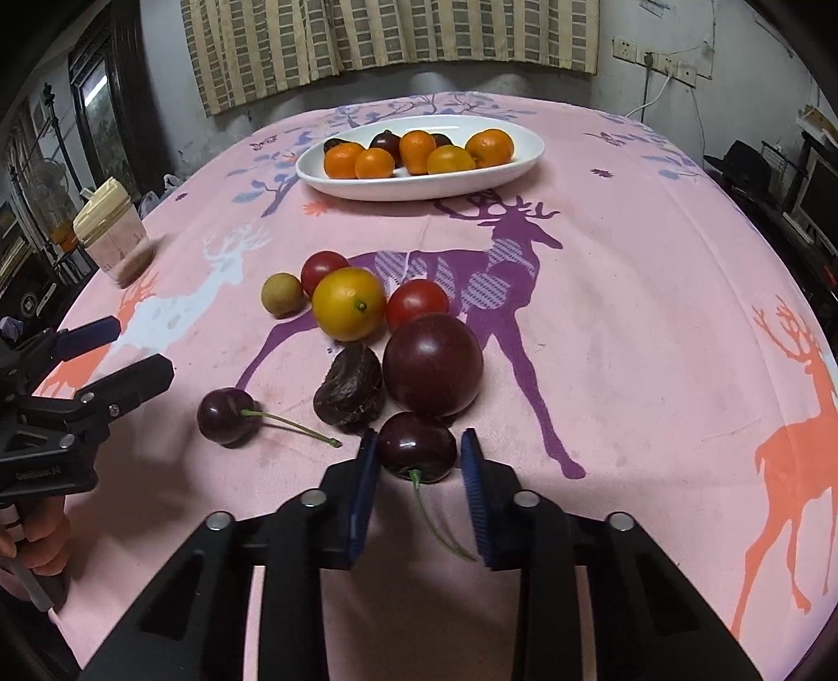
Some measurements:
**With the gripper opened to 6.4 centimeters, will the dark round fruit located at column 432, row 365 fit between the fingers? Answer yes or no.**
Yes.

**The white plate located at column 399, row 187 and the yellow fruit located at column 350, row 301: which is further from the camera?**
The white plate.

**Along the viewing direction, how far away is the dark round fruit located at column 432, row 365?**
Approximately 11.4 centimeters.

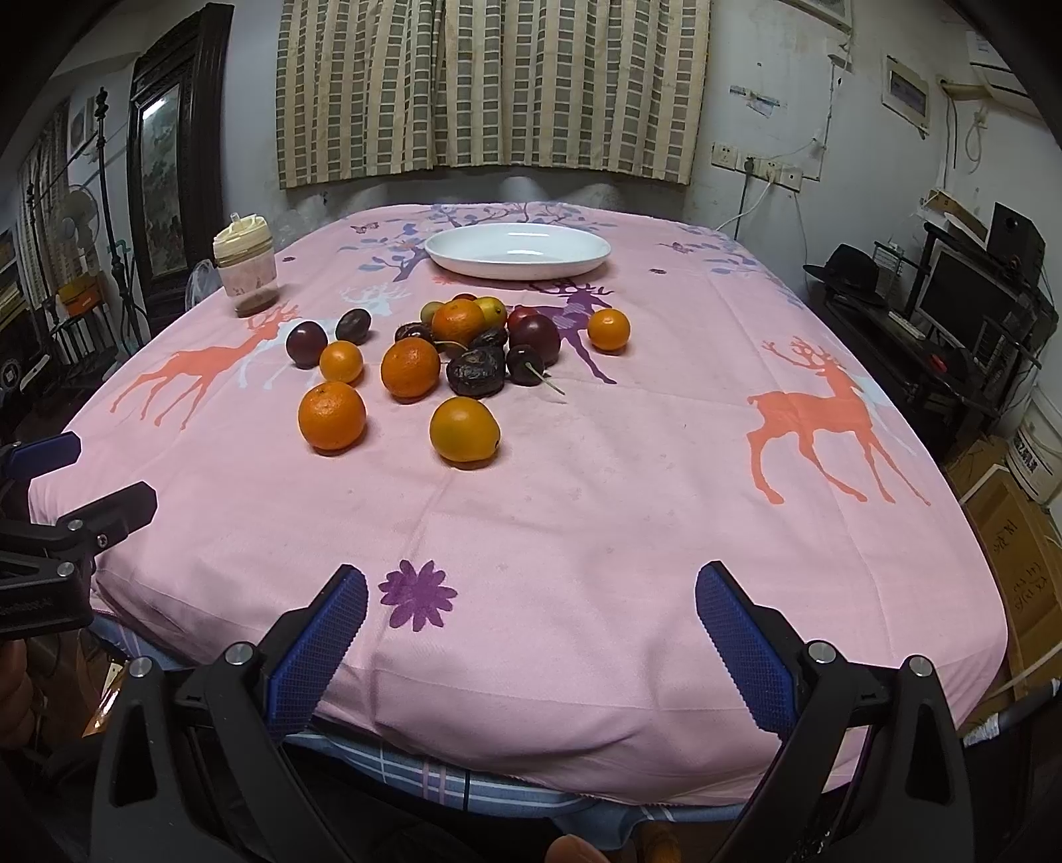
**With the gripper opened to 1.8 centimeters, will the smooth orange fruit located at column 610, row 328 fit between the fingers? Answer yes or no.**
No.

**The white plate located at column 496, row 249 and the smooth orange fruit located at column 610, row 328: which is further from the camera?**
The white plate.

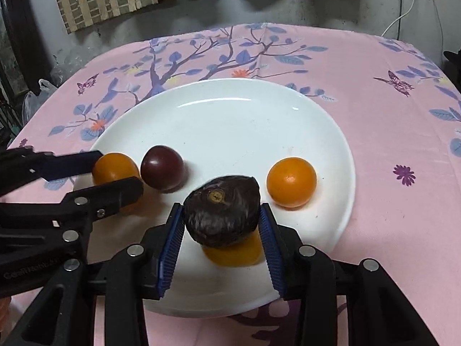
**The orange located at column 292, row 180 and the dark wrinkled fruit located at column 222, row 210: which is further from the camera?**
The orange.

